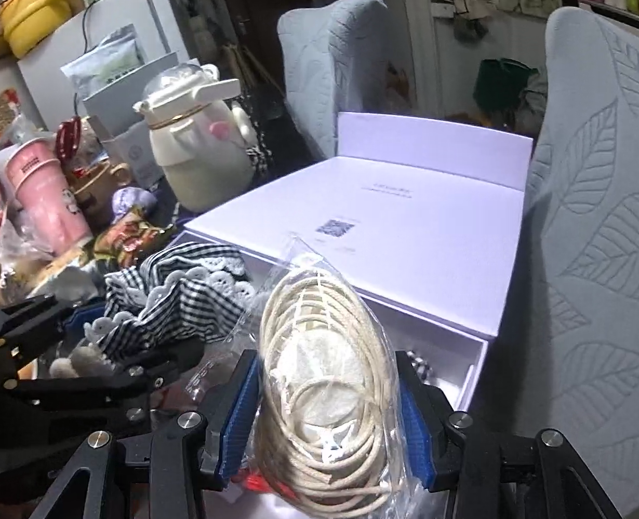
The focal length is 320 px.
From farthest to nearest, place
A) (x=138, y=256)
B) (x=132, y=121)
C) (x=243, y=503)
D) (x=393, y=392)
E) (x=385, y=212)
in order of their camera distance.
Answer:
(x=132, y=121)
(x=138, y=256)
(x=385, y=212)
(x=243, y=503)
(x=393, y=392)

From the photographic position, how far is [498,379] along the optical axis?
33.6 cm

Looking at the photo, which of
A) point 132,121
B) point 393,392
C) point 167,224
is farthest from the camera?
point 132,121

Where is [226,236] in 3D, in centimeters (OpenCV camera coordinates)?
(-6.3, -1.6, 21.2)

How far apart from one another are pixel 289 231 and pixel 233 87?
195 millimetres

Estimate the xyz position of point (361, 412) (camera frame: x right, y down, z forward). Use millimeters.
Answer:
(14, 50, 96)

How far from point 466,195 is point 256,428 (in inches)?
9.48

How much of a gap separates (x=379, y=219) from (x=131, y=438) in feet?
0.62

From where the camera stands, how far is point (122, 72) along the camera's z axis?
442 millimetres

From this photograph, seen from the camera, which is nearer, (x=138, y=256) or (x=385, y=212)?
(x=385, y=212)

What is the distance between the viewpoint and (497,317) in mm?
129

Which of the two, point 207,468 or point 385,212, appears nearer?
point 207,468

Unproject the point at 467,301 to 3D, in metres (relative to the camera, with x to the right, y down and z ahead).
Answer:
(0.071, 0.020, 0.141)

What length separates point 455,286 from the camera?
0.15 m

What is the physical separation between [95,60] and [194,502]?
651 millimetres

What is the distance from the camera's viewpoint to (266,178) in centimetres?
38.2

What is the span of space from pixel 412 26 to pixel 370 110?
5.004 feet

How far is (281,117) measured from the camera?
0.54 meters

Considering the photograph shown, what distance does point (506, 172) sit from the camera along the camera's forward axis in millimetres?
268

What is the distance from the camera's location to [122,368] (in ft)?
0.39

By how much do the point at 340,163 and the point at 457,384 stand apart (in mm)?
264

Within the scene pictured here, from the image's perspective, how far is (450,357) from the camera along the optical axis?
0.14m

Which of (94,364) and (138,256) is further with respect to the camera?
(138,256)
